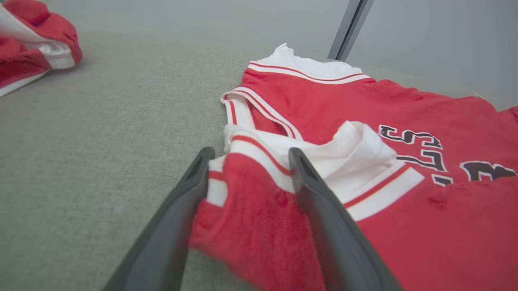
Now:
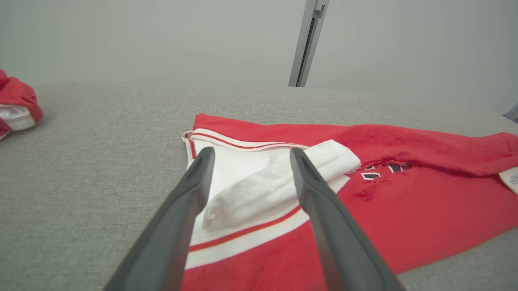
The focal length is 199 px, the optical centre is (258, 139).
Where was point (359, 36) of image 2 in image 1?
[414, 14]
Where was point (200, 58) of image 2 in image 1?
[236, 22]
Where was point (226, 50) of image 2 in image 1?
[265, 16]
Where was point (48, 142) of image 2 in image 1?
[89, 84]
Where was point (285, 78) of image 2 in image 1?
[323, 53]
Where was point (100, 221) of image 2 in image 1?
[147, 170]
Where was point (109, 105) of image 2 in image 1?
[150, 55]
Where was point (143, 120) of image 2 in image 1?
[187, 74]
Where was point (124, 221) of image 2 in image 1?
[173, 173]
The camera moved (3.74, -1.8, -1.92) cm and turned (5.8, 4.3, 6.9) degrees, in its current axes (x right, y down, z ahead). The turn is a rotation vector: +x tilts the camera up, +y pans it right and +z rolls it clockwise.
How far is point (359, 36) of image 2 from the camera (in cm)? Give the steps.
Same point in image 1: (414, 14)
Lens distortion: too large to triangulate
Depth by eye ≈ 64.5 cm
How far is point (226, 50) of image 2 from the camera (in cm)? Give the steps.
Same point in image 1: (265, 16)
Lens distortion: small
Without the rotation = (265, 16) rotated by (-5.8, -4.3, -6.9) degrees = (237, 43)
Shift in x = 237 - 226 = 11 px
Pixels from centre = 237 - 258 = -21 px
Depth = (focal length · move right - pixels from centre · move ahead) / shift = (199 · 3.74 - (-21) · (-1.92)) / 11 = (744.26 - 40.32) / 11 = 703.94 / 11 = 64.0 cm
